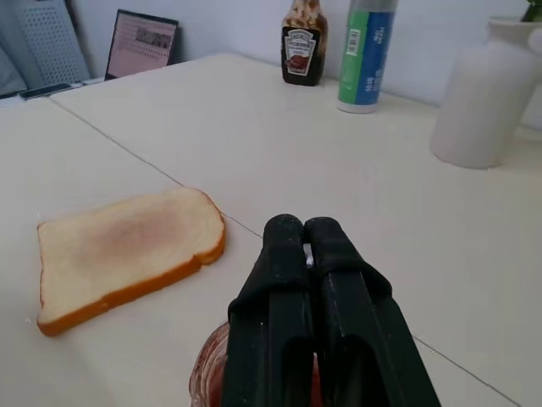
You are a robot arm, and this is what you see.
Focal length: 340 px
Question: Calculate the distance from point column 479, row 356 to point column 150, row 253. Answer in cm. Round it. Tell me briefly.
Answer: About 22 cm, straight-line.

Question: Looking at this photo, is point column 228, row 191 or point column 95, row 142 farther from where the picture was taken? Answer in a sentence.
Answer: Point column 95, row 142 is farther.

Question: What's the camera depth reading for point column 479, row 356, in cm? Round it. Tell me briefly.
Answer: 19 cm.

Question: How much distance separates the camera from point column 114, row 188, in cm? Round it. Answer in a sentence.
Answer: It's 33 cm away.

Question: Can you tell how far point column 80, row 291 is from the camera, in cm? Round it. Answer in a sentence.
Answer: It's roughly 21 cm from the lens.

Question: Give the depth of point column 150, row 253 relative to the camera. Answer in cm. Round it. Tell me briefly.
Answer: Roughly 24 cm.

Question: If you measured straight from point column 228, row 191 to point column 114, row 188 with a ruler, what would you get, in cm? Round it. Tell me briefly.
Answer: roughly 11 cm

